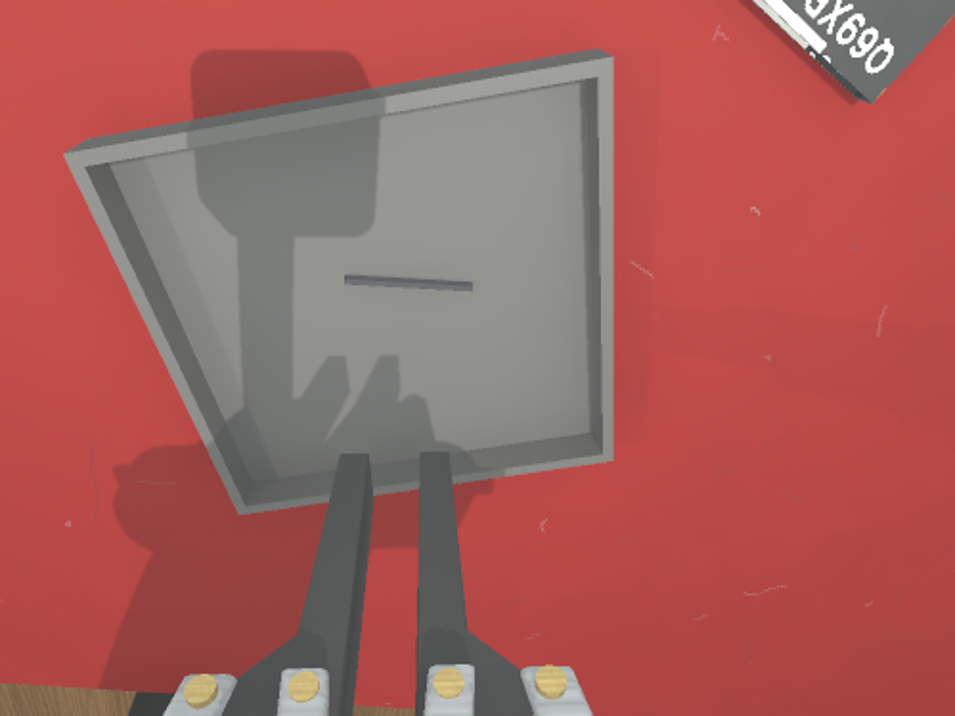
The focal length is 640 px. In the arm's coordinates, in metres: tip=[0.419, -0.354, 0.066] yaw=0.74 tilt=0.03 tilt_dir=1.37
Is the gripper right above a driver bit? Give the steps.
Driver bit: at (408, 282)
Where the gripper would land: (401, 294)
Gap right in the image ≈ 0.003 m
Gap up in the image ≈ 0.006 m
Image right, in the arm's axes = (cos(yaw), sin(yaw)) = (cos(0.74), sin(0.74)) = (0.738, 0.674)
Image up, in the arm's axes = (-sin(yaw), cos(yaw)) = (-0.674, 0.738)
Move = gap right × image right + gap up × image up = 0.003 × (0.738, 0.674) + 0.006 × (-0.674, 0.738) = (-0.002, 0.006) m
Goal = tip + move = (0.419, -0.354) + (-0.002, 0.006) = (0.417, -0.348) m
Distance to move = √((-0.002)² + 0.006²) = 0.006 m
Lined up (within 0.02 m)? 0.006 < 0.02, so yes
